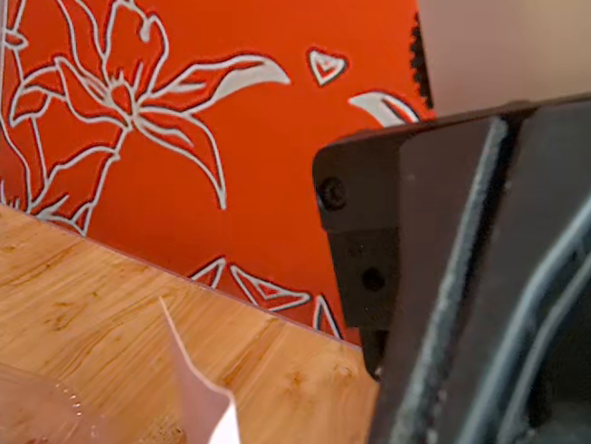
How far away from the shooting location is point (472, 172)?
0.370 feet

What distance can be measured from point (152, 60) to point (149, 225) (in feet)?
0.648

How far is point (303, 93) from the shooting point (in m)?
0.719

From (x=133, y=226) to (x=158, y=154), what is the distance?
0.339 feet

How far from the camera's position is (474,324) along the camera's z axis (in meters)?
0.090

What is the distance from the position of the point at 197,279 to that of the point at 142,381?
0.302m

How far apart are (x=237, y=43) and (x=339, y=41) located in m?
0.119

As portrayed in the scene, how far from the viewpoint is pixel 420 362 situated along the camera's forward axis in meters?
0.088

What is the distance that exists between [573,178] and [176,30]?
69.1 centimetres

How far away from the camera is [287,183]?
748 mm

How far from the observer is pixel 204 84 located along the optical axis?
744 mm

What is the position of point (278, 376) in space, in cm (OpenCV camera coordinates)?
(-1.9, 14.1, 58.1)

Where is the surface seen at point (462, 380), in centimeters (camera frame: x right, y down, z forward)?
(2.2, 2.0, 8.4)

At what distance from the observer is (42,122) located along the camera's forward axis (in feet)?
2.657

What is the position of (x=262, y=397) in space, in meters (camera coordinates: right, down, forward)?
(-0.032, 0.150, 0.541)

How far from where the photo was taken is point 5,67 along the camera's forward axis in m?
0.802

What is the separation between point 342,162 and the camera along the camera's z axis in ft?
0.492
